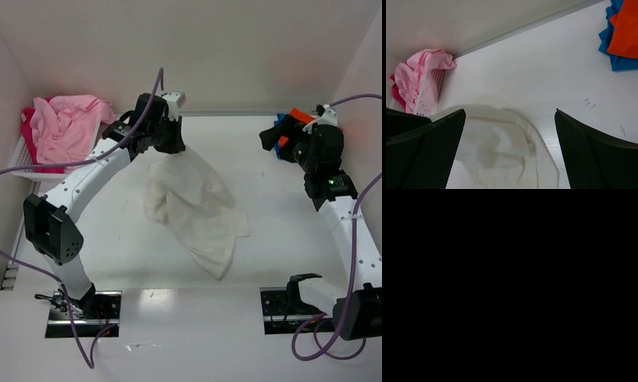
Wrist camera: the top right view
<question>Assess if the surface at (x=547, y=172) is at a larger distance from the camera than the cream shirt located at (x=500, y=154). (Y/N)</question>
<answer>N</answer>
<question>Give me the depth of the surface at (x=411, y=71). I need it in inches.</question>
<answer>about 30.4 inches</answer>
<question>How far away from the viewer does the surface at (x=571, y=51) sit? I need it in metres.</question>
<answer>about 0.443 metres</answer>
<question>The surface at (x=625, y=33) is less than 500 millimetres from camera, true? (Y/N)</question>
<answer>Y</answer>
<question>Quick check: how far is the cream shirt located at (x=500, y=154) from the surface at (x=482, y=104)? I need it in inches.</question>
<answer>about 7.7 inches</answer>
